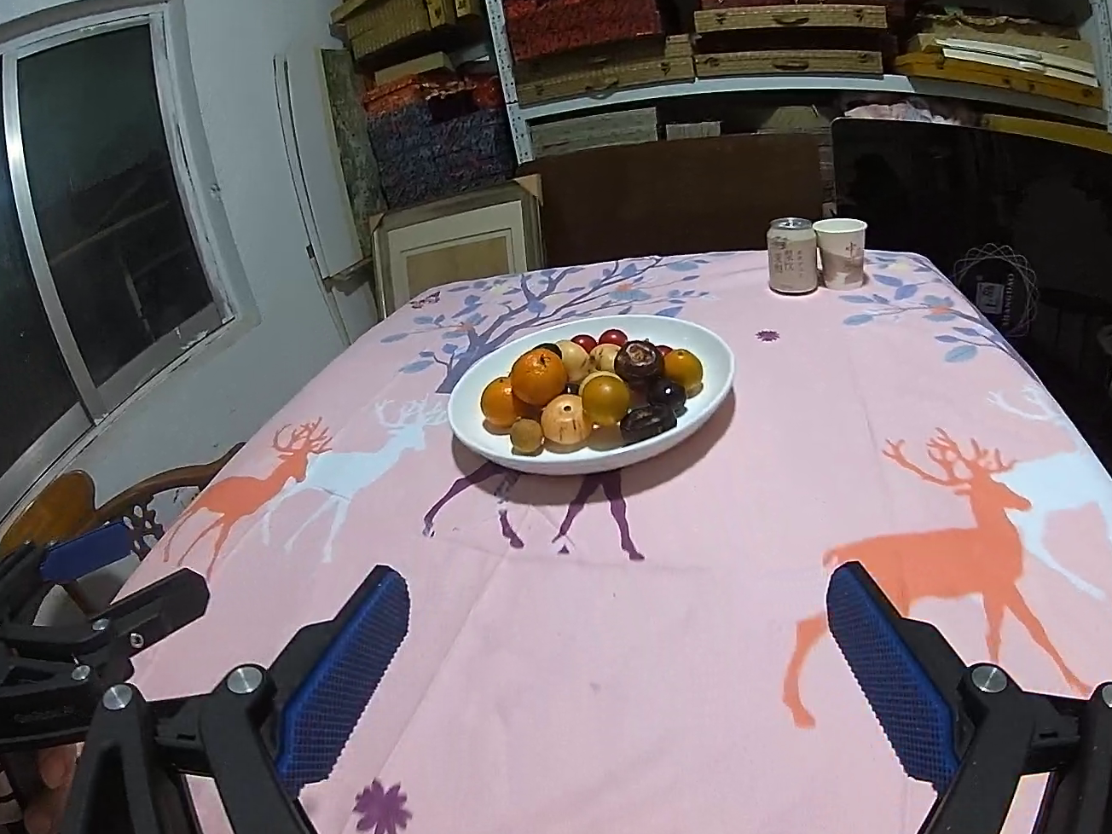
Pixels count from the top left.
Q: If a scanner bar swept this photo starting at its right side, which would it pass over sooner, the paper cup or the wrinkled dark fruit near x=642, y=423?
(A) the paper cup (B) the wrinkled dark fruit
A: A
Q: The paper cup is not as close as the wrinkled dark fruit near x=642, y=423 to which side edge of the photo, right or left?
(A) right (B) left
A: B
Q: If this photo were turned upside down, which would then appear lower in it: the wrinkled dark fruit near x=642, y=423 or the paper cup?
(A) the wrinkled dark fruit (B) the paper cup
A: B
